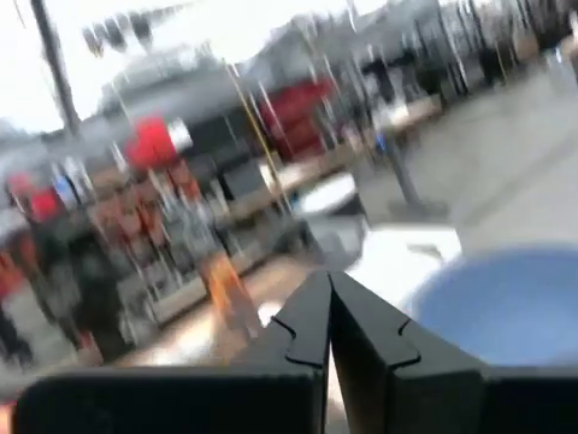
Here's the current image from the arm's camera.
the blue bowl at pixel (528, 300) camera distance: 0.34 meters
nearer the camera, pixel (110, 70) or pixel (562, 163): pixel (562, 163)
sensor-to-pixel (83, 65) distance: 3.77 meters
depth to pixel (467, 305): 0.35 meters
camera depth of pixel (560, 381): 0.03 meters
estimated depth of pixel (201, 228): 2.40 meters
